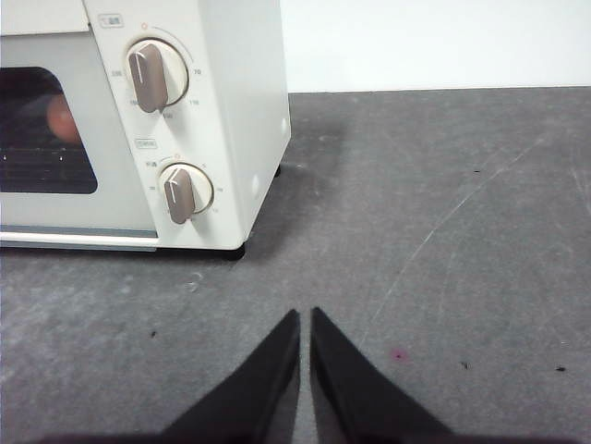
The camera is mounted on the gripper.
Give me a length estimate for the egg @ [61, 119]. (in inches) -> I'd put the egg @ [61, 119] at 1.1 inches.
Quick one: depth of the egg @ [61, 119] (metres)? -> It's 0.263 metres away.
